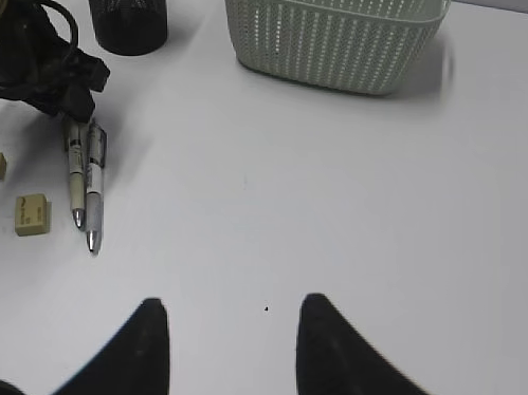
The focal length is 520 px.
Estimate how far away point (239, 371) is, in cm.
33.3
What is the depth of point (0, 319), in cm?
34.9
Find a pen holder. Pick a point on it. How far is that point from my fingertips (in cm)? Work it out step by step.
Where the fingertips would meet: pixel (236, 338), depth ≈ 12.1 cm
Pen holder: pixel (128, 22), depth ≈ 49.5 cm
Forward = object depth - fingertip depth = 49.5 - 12.1 = 37.4 cm
Right of the fingertips ≈ -10.6 cm
Down from the fingertips ≈ -22.2 cm
Distance = sqrt(forward^2 + right^2 + down^2) = sqrt(37.4^2 + (-10.6)^2 + (-22.2)^2) = 44.8 cm
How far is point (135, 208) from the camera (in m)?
0.41
